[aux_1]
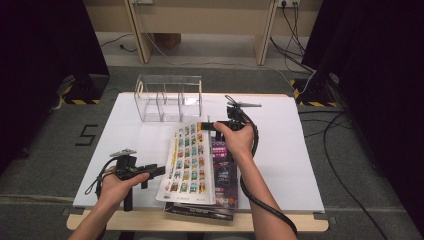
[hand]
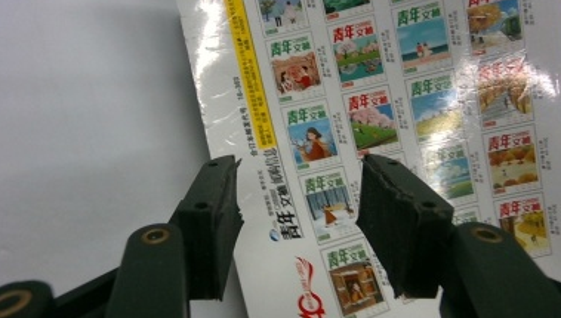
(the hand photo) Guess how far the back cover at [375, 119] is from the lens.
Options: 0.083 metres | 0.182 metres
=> 0.182 metres
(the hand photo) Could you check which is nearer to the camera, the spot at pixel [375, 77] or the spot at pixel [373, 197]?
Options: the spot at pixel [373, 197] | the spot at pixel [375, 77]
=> the spot at pixel [373, 197]
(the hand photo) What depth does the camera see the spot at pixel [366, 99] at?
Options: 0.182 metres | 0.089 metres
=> 0.182 metres
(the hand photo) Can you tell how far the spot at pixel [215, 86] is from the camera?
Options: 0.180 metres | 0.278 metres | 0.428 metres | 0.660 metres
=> 0.180 metres
